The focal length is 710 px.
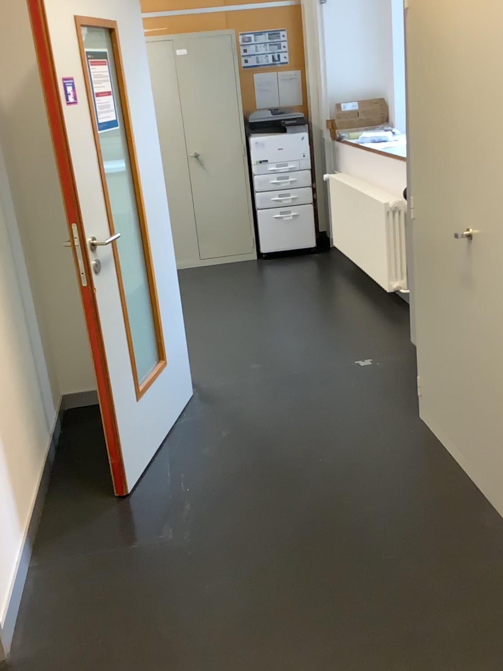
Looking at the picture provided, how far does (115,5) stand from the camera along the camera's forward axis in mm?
2740

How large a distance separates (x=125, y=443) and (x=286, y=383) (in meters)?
1.13

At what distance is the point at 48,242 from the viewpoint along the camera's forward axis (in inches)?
129

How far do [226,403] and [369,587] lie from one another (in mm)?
1485

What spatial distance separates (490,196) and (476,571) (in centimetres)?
116

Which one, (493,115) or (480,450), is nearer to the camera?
(493,115)

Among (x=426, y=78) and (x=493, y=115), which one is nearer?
(x=493, y=115)

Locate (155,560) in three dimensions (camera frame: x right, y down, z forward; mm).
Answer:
(-320, 755, 2446)

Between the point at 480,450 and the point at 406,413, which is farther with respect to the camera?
the point at 406,413

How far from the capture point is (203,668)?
6.55ft

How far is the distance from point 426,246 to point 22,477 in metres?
1.76

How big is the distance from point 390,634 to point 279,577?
409 mm

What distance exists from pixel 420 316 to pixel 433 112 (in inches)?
35.3

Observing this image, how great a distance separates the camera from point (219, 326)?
4.62 m

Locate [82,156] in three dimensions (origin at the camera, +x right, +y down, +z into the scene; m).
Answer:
(-0.59, -0.62, 2.45)

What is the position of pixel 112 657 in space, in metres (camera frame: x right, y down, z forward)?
(-0.39, 0.90, 2.07)

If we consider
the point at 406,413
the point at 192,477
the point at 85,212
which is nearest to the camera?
the point at 85,212

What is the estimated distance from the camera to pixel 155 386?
3.15 meters

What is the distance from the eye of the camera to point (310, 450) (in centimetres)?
303

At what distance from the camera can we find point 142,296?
298 centimetres

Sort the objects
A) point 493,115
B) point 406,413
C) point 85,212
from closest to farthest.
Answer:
1. point 493,115
2. point 85,212
3. point 406,413

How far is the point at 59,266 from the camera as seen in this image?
11.1ft

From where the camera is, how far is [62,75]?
2331mm
